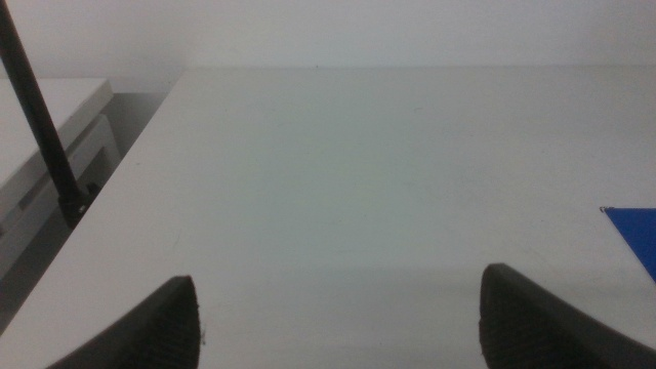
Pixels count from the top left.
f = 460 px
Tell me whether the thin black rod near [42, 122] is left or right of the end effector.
Left
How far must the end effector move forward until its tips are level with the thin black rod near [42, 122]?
Approximately 288mm
